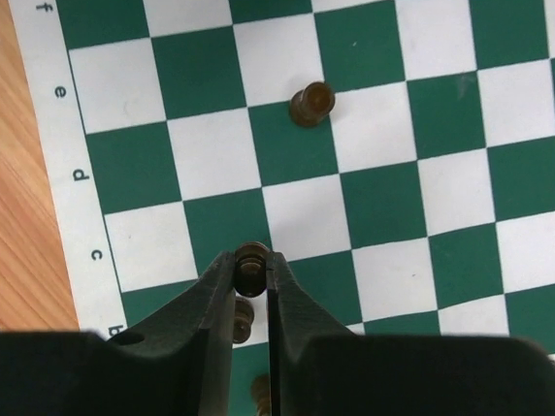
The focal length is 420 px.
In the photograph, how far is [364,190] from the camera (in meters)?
0.20

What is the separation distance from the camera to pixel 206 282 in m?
0.11

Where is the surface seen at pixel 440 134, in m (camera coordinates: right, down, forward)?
(0.078, -0.035, 0.200)

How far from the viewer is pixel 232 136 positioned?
191 millimetres

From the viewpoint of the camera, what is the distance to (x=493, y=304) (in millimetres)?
211

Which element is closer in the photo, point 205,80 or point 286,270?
point 286,270

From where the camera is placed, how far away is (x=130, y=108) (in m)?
0.19

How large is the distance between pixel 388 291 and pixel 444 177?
61mm

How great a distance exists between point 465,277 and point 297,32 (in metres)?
0.14

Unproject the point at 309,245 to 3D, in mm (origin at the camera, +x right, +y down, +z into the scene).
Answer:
(15, 18, 200)

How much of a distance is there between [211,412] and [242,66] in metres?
0.15

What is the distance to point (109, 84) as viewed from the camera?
7.24 inches

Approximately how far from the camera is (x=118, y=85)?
0.18 meters

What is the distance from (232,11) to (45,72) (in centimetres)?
8.7

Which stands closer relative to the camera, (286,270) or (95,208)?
(286,270)

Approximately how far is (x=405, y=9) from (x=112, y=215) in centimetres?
16.5

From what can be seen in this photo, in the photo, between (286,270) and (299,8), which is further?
(299,8)

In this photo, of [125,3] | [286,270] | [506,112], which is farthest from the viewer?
[506,112]

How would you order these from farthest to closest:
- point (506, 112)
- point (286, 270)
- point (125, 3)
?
1. point (506, 112)
2. point (125, 3)
3. point (286, 270)

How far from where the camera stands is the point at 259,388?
200mm

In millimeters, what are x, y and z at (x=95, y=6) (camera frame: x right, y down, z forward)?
(-80, -89, 180)

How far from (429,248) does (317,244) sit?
5.5cm

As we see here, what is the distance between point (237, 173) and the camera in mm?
193
